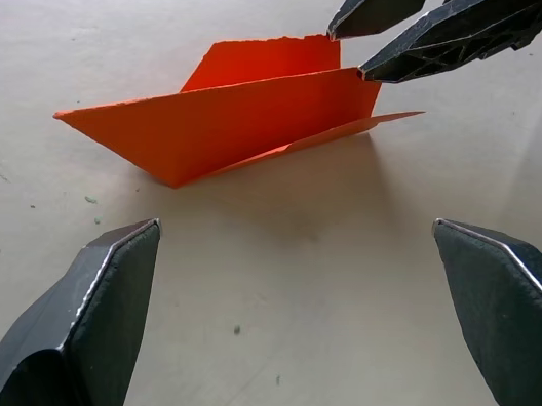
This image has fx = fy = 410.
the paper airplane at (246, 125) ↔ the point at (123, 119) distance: 5.0 cm
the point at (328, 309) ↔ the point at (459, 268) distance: 7.1 cm
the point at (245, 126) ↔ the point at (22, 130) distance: 9.2 cm
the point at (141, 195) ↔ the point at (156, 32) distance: 10.9 cm
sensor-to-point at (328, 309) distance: 15.5 cm
